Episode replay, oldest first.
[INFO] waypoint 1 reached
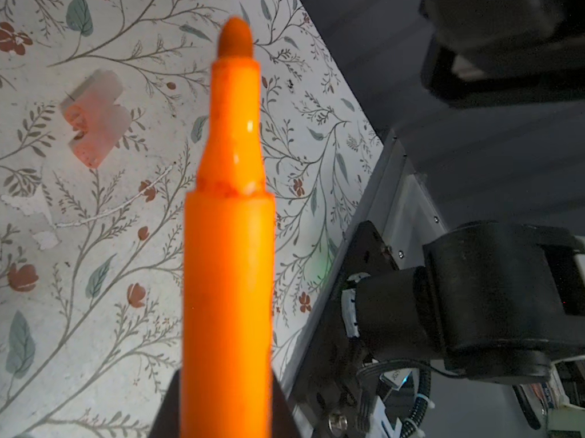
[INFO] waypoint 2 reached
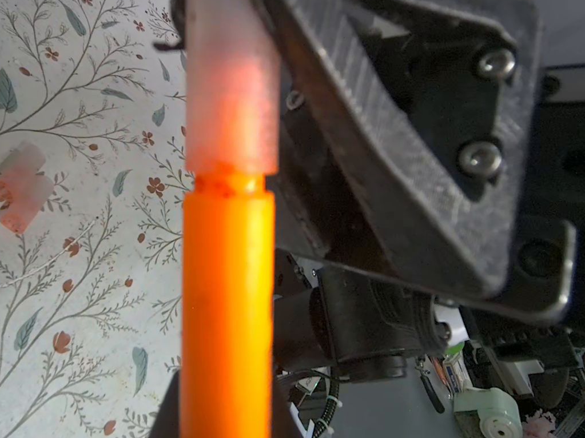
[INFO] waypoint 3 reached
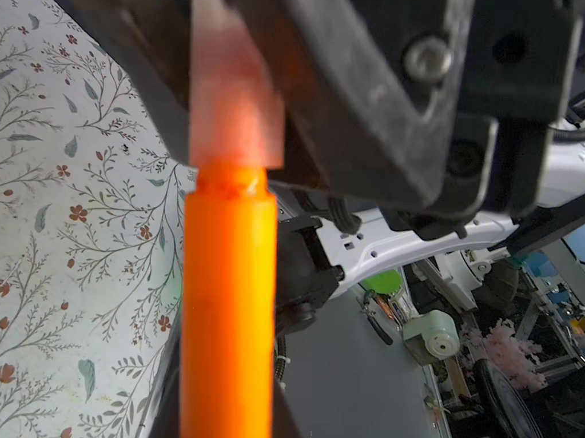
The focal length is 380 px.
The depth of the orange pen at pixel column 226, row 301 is 0.057 metres.
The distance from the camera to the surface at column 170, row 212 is 0.451 metres.
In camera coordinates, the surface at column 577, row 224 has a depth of 0.419 metres.
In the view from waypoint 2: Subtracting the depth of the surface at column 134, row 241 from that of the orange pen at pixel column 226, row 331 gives -0.231 metres.
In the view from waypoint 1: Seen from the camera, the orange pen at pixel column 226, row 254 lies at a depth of 0.057 metres.
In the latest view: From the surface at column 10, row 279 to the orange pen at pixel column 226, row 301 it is 0.295 metres.
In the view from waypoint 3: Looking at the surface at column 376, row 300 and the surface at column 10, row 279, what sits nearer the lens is the surface at column 10, row 279.
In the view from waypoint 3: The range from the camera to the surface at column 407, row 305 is 0.910 metres.
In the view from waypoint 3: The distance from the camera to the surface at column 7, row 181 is 0.294 metres.
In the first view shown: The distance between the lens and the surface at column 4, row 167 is 0.155 metres.
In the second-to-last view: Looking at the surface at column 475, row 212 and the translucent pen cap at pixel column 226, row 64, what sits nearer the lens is the translucent pen cap at pixel column 226, row 64.
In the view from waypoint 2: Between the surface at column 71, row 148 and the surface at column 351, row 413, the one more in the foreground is the surface at column 71, row 148.
